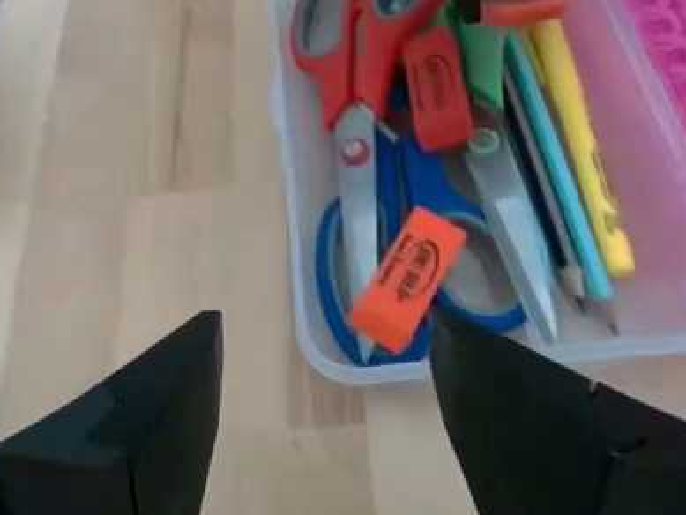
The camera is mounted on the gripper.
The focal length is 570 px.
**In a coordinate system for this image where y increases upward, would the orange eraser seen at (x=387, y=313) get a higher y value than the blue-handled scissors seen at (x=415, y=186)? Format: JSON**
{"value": "no"}

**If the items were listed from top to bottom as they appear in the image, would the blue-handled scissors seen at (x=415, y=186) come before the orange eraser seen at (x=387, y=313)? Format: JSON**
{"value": "yes"}

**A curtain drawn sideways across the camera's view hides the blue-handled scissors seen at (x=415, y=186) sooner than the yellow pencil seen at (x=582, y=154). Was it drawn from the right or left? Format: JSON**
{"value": "left"}

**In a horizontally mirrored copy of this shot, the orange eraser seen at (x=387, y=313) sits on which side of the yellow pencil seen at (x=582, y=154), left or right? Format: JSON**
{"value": "right"}

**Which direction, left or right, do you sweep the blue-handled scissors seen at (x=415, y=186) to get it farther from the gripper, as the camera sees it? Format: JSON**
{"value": "right"}

